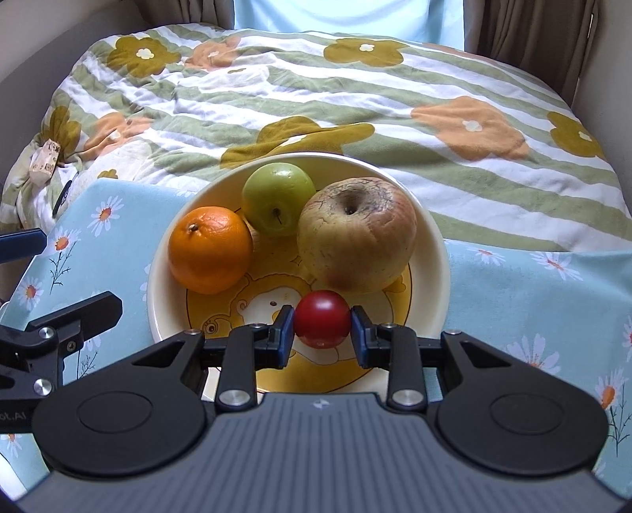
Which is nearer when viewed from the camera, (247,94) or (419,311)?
(419,311)

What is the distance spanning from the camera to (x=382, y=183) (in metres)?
0.17

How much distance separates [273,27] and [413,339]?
5.301ft

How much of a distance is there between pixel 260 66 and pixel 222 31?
1.971 ft

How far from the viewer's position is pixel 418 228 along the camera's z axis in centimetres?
19.3

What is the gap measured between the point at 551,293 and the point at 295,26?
1526 mm

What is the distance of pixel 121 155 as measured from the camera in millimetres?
618

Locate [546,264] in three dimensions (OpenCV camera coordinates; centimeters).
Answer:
(20.8, 2.0, 21.2)

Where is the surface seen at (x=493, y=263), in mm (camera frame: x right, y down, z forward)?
(141, 17, 210)

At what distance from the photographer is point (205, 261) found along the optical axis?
0.570ft

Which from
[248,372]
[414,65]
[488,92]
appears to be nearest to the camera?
[248,372]

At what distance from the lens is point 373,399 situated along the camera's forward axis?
57 mm

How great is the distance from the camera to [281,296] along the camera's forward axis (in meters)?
0.20

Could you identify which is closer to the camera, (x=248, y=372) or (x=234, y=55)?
(x=248, y=372)

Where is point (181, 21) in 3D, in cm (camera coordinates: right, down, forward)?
(-70.9, -113.0, 106.3)

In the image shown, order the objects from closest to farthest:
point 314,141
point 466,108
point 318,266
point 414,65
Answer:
point 318,266 → point 314,141 → point 466,108 → point 414,65

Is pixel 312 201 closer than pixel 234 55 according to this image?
Yes

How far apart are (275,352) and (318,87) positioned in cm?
76.7

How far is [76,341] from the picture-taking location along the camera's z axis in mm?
85

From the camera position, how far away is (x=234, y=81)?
77.8cm

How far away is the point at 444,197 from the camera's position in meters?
0.48

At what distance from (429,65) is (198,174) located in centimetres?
74.3

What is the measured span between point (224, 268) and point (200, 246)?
0.02m
